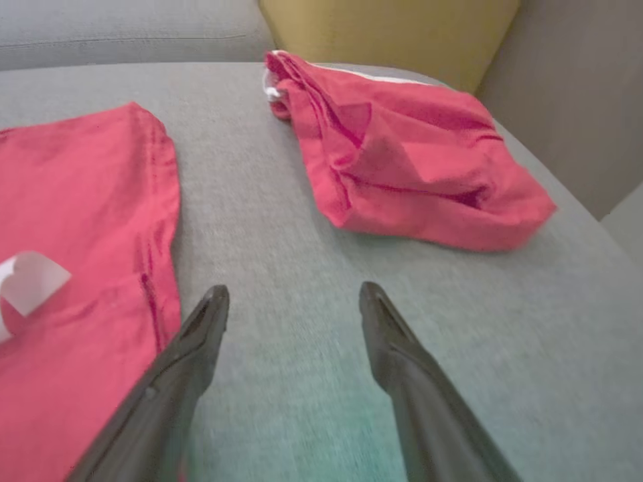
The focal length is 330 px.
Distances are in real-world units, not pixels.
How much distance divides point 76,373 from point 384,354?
0.353ft

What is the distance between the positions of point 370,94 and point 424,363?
18.8cm

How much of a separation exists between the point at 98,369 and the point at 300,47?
52.4cm

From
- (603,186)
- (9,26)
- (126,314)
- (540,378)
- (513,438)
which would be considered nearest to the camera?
(126,314)

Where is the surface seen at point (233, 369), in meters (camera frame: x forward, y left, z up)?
(0.129, 0.036, -0.052)

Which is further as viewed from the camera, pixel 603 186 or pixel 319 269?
pixel 603 186

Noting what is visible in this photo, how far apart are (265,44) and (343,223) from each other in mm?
470

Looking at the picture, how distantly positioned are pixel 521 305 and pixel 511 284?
13mm

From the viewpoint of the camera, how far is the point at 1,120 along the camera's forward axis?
19.9cm

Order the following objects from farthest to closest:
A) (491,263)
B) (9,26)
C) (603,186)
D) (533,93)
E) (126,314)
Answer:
(603,186)
(533,93)
(9,26)
(491,263)
(126,314)

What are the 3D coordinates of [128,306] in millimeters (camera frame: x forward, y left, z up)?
(120, 75, -25)

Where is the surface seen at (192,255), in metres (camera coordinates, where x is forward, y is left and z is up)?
(0.157, 0.063, -0.007)

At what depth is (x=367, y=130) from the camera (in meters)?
0.152

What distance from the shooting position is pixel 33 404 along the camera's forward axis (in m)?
0.098

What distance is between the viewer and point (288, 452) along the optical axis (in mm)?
116

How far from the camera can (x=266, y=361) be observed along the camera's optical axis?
134 millimetres

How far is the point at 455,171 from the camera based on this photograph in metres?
0.175

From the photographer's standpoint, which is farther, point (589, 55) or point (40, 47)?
point (589, 55)

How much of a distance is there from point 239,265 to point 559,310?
0.175m

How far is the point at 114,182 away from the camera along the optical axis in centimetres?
16.6

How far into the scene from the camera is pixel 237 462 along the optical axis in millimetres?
110

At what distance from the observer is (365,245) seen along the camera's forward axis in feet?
0.602

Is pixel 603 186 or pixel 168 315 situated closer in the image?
pixel 168 315
